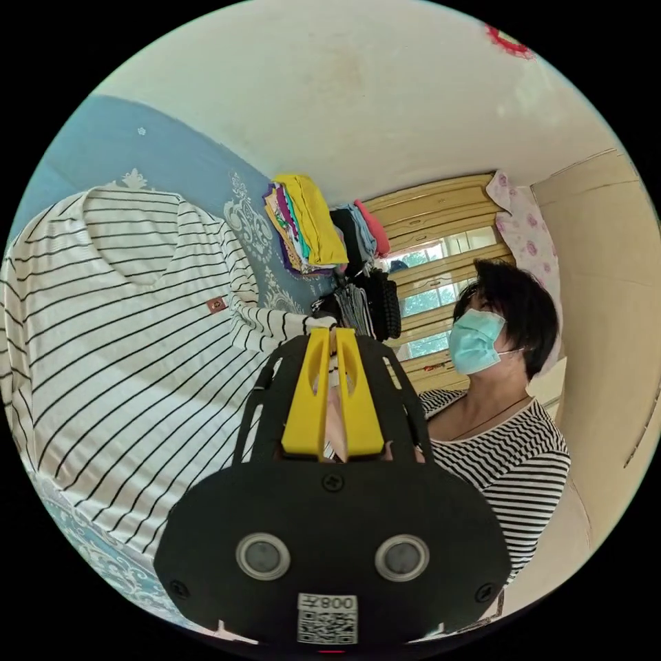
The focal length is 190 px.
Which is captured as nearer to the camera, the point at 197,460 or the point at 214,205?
the point at 197,460

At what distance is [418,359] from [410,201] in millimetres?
2100

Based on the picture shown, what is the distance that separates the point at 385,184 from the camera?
1780 mm

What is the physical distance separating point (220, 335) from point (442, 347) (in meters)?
2.671

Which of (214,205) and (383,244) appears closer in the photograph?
(214,205)

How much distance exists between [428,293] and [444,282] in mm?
258

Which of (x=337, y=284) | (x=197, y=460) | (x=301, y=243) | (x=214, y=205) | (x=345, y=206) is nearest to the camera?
(x=197, y=460)

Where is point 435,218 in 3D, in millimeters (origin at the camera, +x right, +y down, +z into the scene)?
(1256, -1463, 1923)

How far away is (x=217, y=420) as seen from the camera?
428 mm

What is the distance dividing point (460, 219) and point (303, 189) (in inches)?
81.64

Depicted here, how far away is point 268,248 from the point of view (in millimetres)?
927

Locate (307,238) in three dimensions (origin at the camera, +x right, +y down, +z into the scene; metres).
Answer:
(-0.138, -0.524, 0.943)

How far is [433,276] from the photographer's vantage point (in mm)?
2191

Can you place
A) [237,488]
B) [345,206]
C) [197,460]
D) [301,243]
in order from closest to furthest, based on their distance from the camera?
[237,488] < [197,460] < [301,243] < [345,206]

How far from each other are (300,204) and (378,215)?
159.1 centimetres

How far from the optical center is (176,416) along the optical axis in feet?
1.067

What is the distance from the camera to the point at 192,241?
1.519 feet

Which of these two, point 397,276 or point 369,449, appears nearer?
point 369,449

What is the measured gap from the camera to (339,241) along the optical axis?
1344 millimetres

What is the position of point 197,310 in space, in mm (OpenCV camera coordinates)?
(-379, -75, 461)

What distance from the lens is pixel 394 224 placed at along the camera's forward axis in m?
2.071

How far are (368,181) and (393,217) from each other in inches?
22.58

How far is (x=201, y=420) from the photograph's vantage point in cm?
38.4
